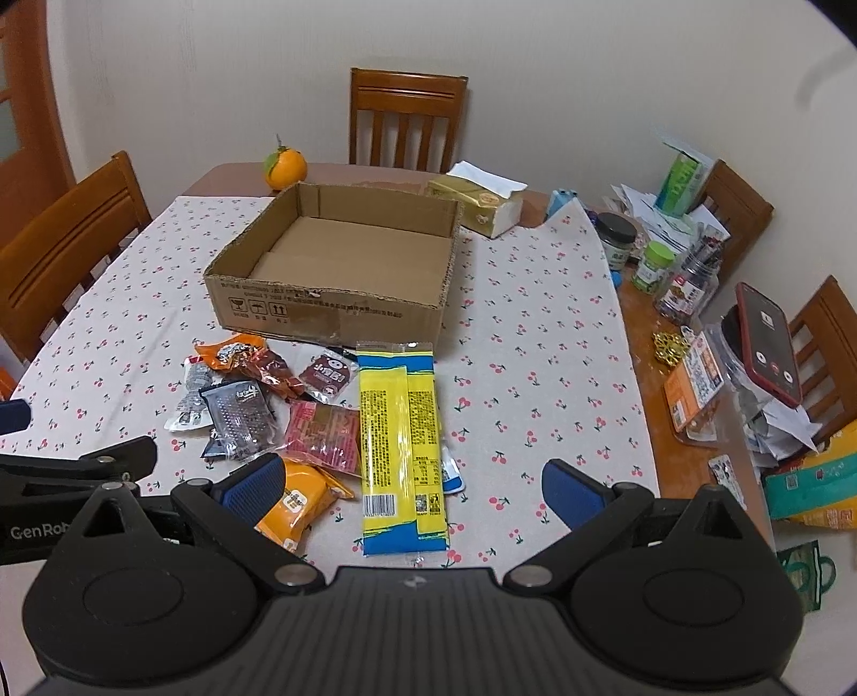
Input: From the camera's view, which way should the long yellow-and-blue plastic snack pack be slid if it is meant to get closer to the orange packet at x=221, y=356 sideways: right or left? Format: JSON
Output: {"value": "left"}
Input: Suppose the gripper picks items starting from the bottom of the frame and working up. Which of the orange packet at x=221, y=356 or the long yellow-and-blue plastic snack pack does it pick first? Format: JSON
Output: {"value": "the long yellow-and-blue plastic snack pack"}
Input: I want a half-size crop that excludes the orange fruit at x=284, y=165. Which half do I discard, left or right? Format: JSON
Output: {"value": "left"}
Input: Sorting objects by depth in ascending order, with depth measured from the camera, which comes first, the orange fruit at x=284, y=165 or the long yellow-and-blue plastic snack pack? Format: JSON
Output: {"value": "the long yellow-and-blue plastic snack pack"}
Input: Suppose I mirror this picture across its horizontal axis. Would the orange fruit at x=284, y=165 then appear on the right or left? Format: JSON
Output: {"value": "left"}
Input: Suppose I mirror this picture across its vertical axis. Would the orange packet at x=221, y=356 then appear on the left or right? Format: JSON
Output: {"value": "right"}
